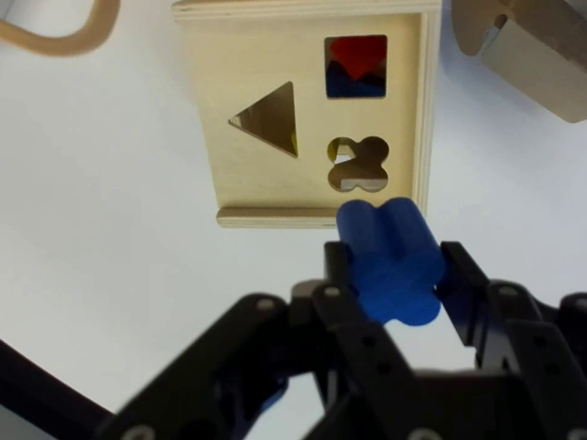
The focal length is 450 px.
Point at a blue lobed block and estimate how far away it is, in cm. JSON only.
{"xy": [398, 263], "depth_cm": 15.0}
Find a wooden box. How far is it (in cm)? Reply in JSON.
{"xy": [312, 113], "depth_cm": 26.0}
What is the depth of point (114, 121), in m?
0.42
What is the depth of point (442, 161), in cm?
40.7
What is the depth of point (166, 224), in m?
0.48
